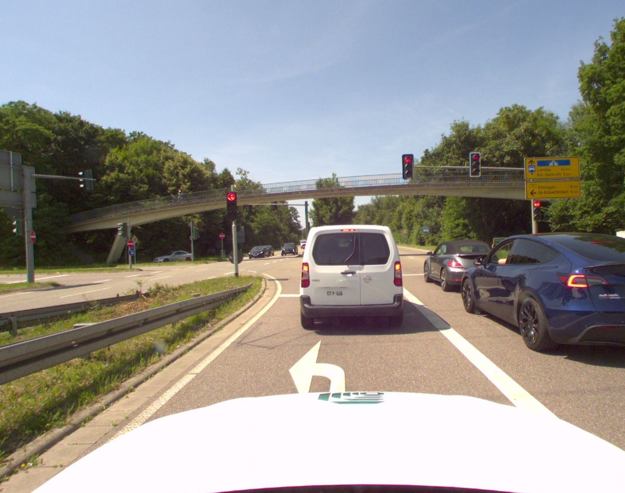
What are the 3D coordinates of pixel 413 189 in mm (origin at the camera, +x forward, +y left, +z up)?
(35619, -9117, 5084)

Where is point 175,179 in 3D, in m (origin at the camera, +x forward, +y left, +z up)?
(59.31, 19.11, 9.39)

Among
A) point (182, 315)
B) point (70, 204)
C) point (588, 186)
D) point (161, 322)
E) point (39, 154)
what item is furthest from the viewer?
point (70, 204)

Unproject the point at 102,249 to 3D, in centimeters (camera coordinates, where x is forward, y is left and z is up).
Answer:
(5731, 2799, -34)

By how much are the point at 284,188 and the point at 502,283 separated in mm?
34361

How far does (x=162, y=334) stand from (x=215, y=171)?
74813mm

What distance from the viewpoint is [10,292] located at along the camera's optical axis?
18402 millimetres

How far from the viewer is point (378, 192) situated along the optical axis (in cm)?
3686

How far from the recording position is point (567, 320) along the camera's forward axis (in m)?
4.61

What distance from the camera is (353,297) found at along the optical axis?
264 inches

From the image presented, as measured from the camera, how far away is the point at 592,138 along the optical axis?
867 inches

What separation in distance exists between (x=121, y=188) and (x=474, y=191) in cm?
4247

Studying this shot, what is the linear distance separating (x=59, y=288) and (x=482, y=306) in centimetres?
1931

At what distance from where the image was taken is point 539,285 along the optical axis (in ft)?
16.8

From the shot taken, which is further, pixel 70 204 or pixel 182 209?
pixel 70 204

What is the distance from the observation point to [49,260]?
46.8 meters

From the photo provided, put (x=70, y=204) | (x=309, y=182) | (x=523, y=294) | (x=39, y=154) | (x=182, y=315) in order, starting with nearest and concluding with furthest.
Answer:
(x=523, y=294) < (x=182, y=315) < (x=309, y=182) < (x=39, y=154) < (x=70, y=204)

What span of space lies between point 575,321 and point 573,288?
389 millimetres

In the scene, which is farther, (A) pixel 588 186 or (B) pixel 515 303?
(A) pixel 588 186

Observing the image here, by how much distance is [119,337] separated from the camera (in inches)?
202

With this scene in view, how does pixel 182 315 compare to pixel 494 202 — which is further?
pixel 494 202

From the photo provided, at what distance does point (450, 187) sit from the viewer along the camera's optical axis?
1355 inches

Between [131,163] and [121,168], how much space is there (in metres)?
4.58
